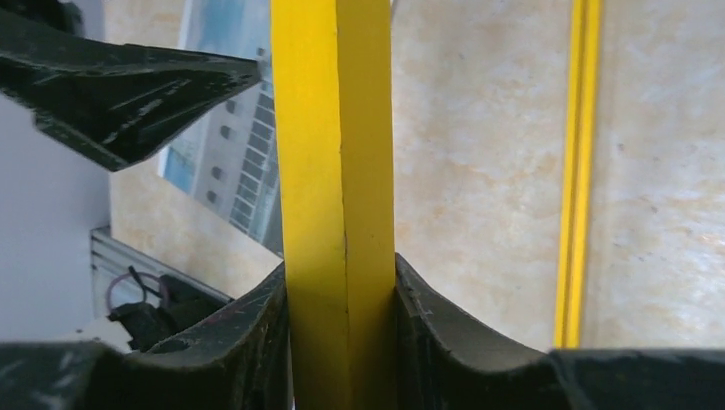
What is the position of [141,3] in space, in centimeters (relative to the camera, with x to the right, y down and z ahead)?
(-31.8, -28.9, 60.7)

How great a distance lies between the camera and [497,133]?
0.396m

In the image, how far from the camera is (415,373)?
8.9 centimetres

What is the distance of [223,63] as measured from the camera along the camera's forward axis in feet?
0.637

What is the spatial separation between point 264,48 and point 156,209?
331 mm

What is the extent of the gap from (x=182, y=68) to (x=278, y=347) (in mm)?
137

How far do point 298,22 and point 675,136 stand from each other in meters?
0.341

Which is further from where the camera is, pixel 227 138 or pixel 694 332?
pixel 227 138

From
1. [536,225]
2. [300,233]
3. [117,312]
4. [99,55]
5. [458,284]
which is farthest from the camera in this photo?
[117,312]

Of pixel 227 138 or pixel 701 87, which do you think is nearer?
pixel 701 87

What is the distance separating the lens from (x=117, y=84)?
17.5cm

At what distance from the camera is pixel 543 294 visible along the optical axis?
1.323ft

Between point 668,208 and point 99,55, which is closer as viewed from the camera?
point 99,55

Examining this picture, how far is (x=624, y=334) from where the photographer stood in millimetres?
375

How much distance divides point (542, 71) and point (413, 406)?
34.8 cm

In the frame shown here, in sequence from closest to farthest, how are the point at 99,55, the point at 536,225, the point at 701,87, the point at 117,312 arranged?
the point at 99,55
the point at 701,87
the point at 536,225
the point at 117,312

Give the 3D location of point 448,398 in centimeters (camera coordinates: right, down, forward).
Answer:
(1.2, 2.7, 6.0)

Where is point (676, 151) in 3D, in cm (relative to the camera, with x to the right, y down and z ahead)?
(24.1, -4.1, 33.2)

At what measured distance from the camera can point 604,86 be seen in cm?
34.7

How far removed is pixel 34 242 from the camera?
711mm

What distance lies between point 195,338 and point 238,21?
523 millimetres

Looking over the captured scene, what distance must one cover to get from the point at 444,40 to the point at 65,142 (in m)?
0.330

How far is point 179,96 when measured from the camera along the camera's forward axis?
195 mm
